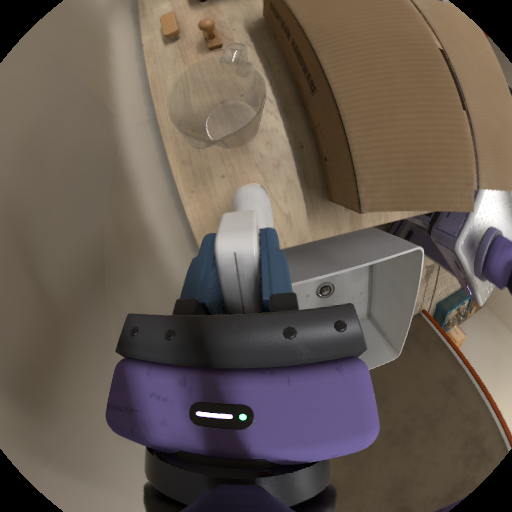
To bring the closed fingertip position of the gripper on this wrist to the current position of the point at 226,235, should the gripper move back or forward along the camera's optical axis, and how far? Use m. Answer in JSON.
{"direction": "back", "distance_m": 0.028}

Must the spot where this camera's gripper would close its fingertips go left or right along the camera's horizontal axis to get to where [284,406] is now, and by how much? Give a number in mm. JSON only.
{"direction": "right", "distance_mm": 17}

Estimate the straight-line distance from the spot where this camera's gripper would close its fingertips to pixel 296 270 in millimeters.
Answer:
418

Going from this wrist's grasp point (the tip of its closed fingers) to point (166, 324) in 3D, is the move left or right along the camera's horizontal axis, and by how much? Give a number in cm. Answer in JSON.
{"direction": "left", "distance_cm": 2.6}

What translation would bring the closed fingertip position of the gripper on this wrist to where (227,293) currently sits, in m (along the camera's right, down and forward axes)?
(-0.007, 0.024, -0.024)

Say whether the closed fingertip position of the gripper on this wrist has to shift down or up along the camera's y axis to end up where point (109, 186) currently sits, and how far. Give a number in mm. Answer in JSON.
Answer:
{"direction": "up", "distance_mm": 86}

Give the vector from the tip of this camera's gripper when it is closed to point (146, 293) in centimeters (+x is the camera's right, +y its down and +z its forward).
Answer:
(-13.7, 5.2, 9.4)

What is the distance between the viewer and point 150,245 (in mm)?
259

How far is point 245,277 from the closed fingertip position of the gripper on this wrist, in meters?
0.032

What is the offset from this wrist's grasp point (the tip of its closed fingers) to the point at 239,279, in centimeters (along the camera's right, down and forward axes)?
(0.0, 1.5, -3.0)

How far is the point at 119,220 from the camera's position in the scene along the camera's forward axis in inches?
7.85

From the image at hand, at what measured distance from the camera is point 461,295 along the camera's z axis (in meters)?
1.381

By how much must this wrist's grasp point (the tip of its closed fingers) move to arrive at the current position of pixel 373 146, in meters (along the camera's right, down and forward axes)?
(0.146, -0.126, 0.040)

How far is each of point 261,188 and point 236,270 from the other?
16.9 centimetres

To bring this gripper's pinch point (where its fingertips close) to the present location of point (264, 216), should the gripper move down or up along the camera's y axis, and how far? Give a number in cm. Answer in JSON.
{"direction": "up", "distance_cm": 4.0}

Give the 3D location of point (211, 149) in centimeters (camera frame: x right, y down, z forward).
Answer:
(-8.3, -19.9, 31.7)

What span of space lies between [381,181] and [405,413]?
1.758 metres

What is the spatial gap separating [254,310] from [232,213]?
0.063 m

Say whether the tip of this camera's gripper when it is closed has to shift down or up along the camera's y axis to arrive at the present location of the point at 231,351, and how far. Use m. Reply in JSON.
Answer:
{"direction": "down", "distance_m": 0.033}

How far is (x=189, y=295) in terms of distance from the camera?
0.273 feet
